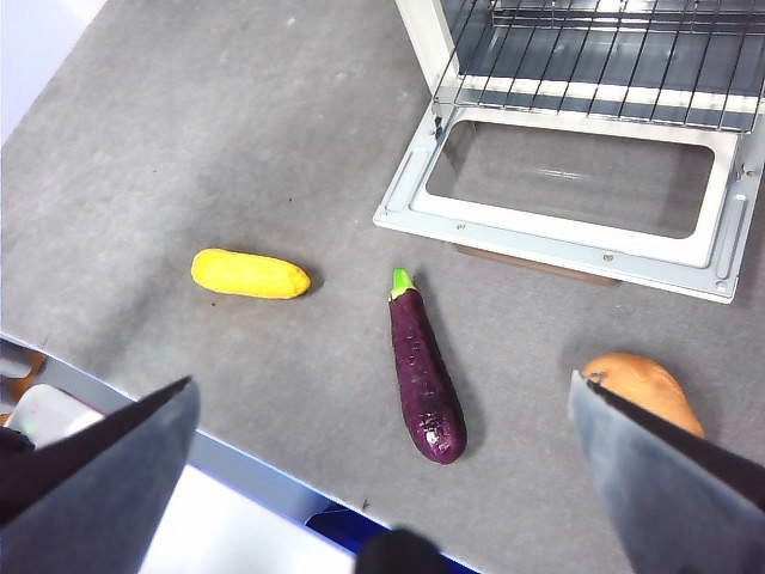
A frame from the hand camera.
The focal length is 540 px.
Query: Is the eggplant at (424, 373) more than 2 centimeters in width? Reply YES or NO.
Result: YES.
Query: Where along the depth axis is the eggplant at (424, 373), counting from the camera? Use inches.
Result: 16.8
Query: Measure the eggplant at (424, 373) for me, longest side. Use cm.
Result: 15.8
